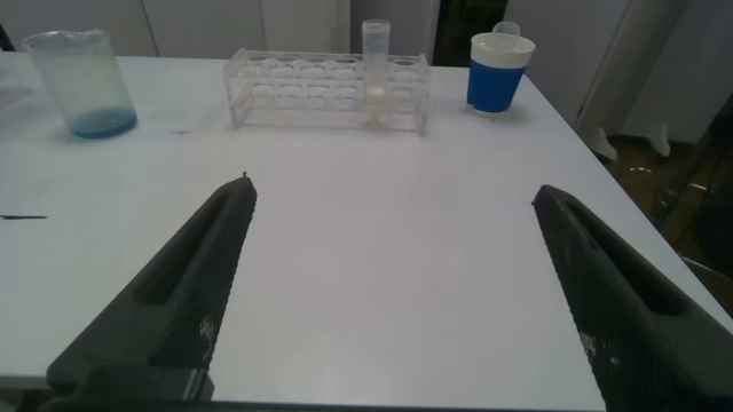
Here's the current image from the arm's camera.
> How far is the surface at (529,372) from me, looking through this camera?
23.3 cm
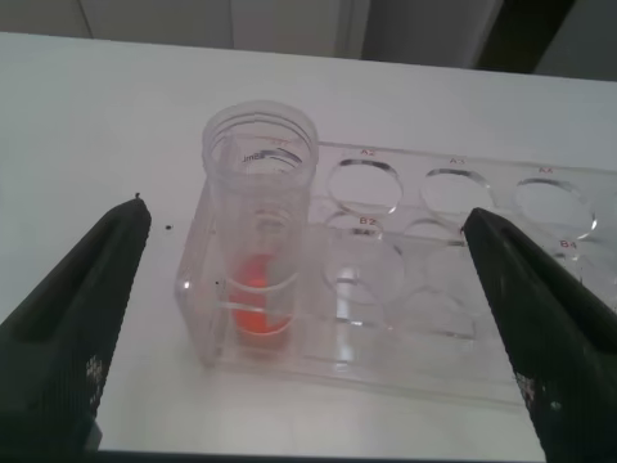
> How far is the surface at (3,192) from me, looking through this camera?
22.8 cm
